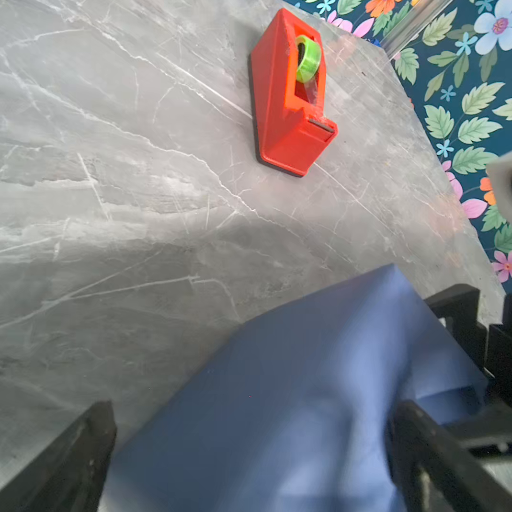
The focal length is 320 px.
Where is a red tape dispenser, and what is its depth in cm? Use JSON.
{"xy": [296, 132], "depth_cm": 30.1}
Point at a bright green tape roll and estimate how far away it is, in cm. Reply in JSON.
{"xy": [309, 48], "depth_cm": 32.4}
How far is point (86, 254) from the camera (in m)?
0.208
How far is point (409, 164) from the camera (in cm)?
54.5
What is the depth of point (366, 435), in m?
0.100
